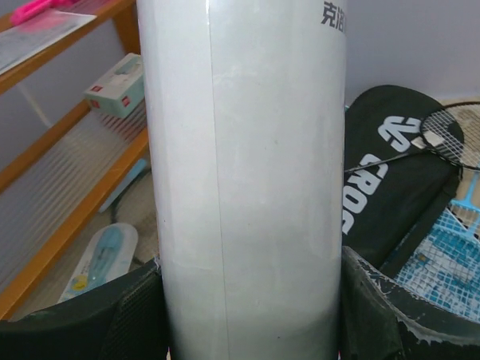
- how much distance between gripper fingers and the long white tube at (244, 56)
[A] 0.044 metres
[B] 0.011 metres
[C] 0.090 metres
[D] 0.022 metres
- [C] 0.090 metres
